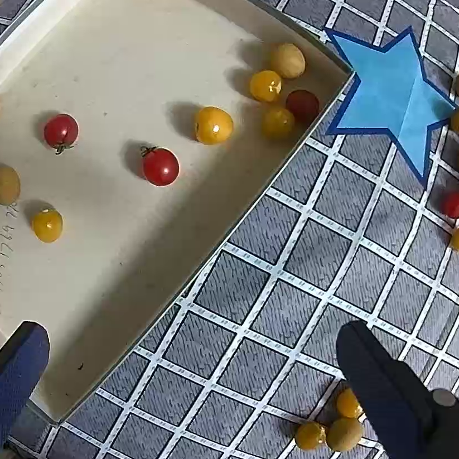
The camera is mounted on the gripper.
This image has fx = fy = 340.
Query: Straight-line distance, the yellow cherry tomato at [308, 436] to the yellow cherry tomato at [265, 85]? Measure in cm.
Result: roughly 23 centimetres
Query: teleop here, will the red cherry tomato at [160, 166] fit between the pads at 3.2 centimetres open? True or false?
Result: true
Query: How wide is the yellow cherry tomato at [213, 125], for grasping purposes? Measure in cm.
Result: roughly 2 centimetres
